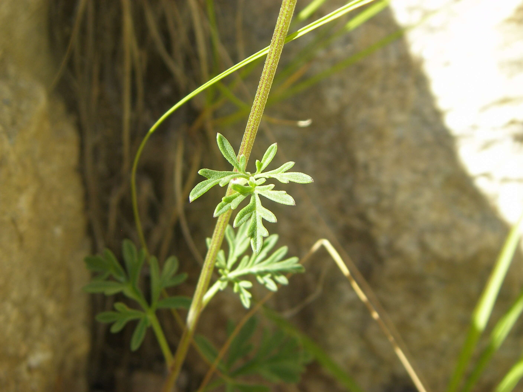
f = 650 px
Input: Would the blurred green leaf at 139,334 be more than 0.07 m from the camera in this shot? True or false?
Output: true
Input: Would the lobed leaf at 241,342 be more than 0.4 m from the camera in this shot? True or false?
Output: false
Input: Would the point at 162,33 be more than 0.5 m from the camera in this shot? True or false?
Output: false
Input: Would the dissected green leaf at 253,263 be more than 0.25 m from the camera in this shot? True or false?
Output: false
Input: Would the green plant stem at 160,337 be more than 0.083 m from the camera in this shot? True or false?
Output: true
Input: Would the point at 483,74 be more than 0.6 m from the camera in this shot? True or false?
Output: false
